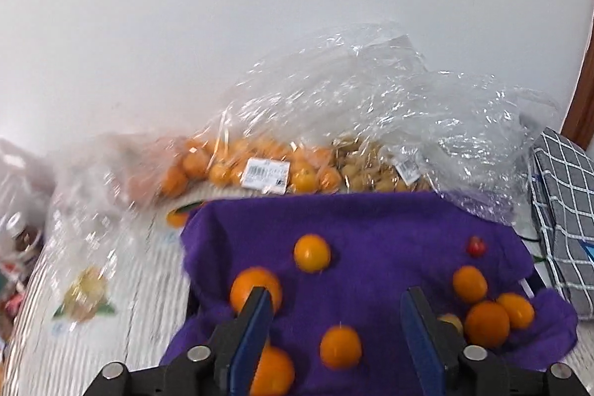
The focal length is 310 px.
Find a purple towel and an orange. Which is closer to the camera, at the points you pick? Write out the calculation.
Purple towel: pixel (381, 229), depth ≈ 33.4 cm
Orange: pixel (340, 347), depth ≈ 20.4 cm
Comparison: 20.4 < 33.4
Closer to the camera: orange
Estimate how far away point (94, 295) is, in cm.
22.6
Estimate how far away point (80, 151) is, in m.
0.269
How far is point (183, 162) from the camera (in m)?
0.366
